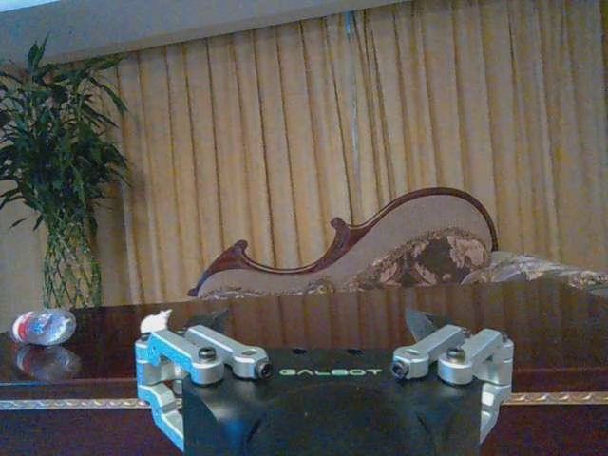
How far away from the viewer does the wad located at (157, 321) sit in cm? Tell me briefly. Maybe 63 centimeters.
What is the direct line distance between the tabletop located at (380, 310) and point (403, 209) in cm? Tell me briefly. 139 centimeters
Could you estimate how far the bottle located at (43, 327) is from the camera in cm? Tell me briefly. Somewhere near 65 centimeters.
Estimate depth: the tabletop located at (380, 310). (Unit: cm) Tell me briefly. Looks like 68 centimeters.
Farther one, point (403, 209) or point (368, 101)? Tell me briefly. Point (368, 101), by depth.
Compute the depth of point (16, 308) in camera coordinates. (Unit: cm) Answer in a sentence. Point (16, 308) sits about 266 centimeters away.
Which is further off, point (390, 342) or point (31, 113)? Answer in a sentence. That's point (31, 113).
